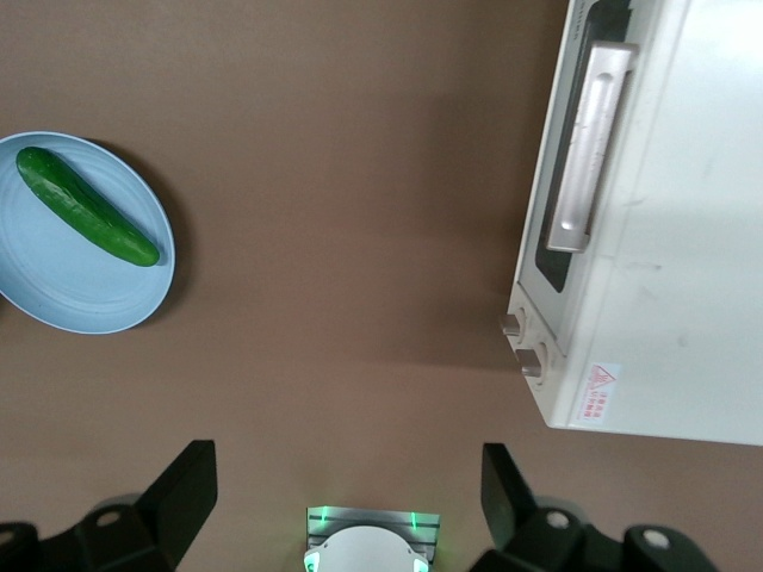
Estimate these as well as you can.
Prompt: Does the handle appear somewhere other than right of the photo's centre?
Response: no

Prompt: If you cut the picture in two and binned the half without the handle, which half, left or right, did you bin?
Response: left

